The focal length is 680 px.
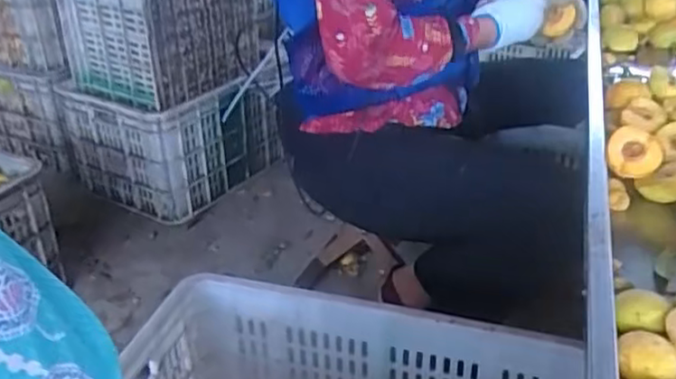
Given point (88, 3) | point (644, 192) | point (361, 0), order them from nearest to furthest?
point (644, 192) < point (361, 0) < point (88, 3)

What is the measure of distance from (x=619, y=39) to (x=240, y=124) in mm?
890

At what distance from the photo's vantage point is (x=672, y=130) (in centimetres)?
90.9

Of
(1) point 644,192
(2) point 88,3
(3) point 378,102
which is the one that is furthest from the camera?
(2) point 88,3

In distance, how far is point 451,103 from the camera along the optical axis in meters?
1.126

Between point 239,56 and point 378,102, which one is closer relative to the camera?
point 378,102

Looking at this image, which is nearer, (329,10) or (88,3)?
(329,10)

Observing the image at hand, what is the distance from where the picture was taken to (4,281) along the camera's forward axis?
27.3 cm

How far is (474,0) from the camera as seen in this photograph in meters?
1.057

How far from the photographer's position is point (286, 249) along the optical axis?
1467 mm

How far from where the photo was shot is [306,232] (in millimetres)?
1537

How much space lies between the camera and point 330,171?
1.103 meters

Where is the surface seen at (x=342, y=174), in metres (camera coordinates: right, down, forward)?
(0.008, -0.024, 1.091)

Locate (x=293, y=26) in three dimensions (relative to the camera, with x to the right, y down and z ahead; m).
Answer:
(-0.071, -0.260, 1.080)

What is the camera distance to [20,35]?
66.60 inches

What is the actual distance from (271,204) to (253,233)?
0.523 feet

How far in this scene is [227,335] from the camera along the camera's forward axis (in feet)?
3.082

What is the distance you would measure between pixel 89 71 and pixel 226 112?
0.341 meters

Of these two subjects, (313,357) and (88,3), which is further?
(88,3)

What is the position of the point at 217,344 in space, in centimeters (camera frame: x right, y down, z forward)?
(-16.9, 21.7, 95.0)

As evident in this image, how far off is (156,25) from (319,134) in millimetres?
583

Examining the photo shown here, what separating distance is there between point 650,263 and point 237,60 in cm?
118.6

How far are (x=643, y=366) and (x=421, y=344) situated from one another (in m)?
0.329
